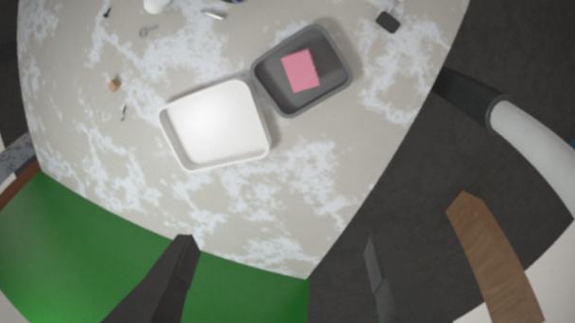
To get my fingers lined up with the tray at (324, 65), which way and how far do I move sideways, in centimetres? 5.1 cm right.
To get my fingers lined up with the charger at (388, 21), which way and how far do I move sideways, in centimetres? 14.2 cm right.
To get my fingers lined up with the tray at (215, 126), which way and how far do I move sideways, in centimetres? 14.1 cm left.
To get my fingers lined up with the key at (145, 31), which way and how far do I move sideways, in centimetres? 26.5 cm left.
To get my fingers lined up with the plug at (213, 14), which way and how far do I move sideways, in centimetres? 12.2 cm left.
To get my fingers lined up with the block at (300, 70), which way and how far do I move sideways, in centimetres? 1.3 cm right.
